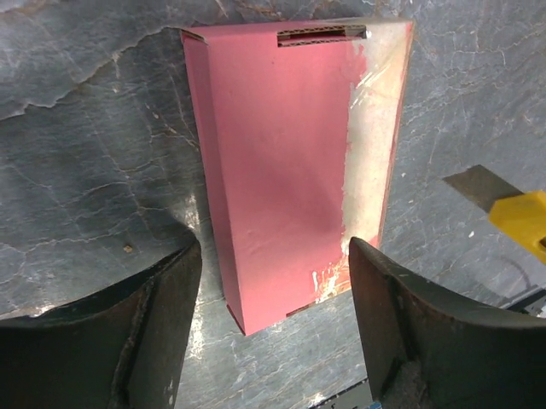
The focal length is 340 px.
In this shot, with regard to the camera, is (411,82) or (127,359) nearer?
(127,359)

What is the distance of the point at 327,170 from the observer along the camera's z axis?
0.133 metres

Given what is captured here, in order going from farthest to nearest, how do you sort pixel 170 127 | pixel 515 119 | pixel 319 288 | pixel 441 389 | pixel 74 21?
pixel 515 119
pixel 319 288
pixel 170 127
pixel 74 21
pixel 441 389

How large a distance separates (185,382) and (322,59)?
18.3 cm

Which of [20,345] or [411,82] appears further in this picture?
[411,82]

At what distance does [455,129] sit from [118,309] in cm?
21.3

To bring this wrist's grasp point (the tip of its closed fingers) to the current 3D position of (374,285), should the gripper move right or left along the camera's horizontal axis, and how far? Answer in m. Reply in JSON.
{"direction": "right", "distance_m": 0.033}

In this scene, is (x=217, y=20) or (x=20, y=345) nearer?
(x=20, y=345)

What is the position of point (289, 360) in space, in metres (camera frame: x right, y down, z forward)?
(0.008, 0.110, 0.236)

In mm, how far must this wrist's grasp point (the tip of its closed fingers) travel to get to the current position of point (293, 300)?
30

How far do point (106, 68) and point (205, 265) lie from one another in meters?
0.092

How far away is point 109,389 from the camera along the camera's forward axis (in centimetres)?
7.0

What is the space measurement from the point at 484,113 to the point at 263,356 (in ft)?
0.705

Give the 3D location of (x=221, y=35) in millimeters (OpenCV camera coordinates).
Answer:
(-16, -48, 93)

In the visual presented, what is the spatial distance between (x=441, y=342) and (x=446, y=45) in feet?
0.534

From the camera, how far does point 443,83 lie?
0.602ft

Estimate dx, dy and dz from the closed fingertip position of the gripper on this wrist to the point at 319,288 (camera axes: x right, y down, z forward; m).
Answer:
(0.023, 0.022, 0.017)

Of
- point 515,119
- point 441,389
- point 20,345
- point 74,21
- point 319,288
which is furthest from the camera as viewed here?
point 515,119

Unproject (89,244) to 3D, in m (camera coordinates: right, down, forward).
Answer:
(-0.072, 0.015, 0.126)

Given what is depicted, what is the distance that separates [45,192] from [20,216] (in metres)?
0.011

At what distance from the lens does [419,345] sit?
0.246ft

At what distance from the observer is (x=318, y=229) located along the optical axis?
5.76 inches

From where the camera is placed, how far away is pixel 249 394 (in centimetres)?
23.1

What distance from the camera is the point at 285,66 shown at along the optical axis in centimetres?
10.4

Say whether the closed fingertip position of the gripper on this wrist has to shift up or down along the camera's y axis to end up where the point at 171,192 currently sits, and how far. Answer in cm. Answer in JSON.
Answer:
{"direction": "up", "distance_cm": 2.4}

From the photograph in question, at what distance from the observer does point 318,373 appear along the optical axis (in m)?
0.268

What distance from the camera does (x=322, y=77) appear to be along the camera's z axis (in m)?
0.112
